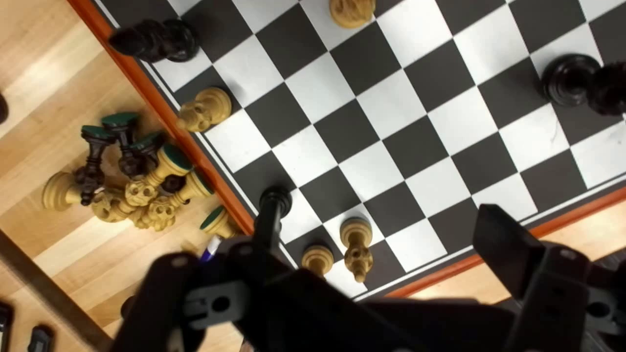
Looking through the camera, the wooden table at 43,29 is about 29.0 centimeters away.
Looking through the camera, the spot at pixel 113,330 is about 39.7 centimeters away.
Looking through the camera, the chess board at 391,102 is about 27.3 centimeters away.
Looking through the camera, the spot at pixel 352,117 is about 27.9 centimeters away.
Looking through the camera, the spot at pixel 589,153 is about 27.6 centimeters away.
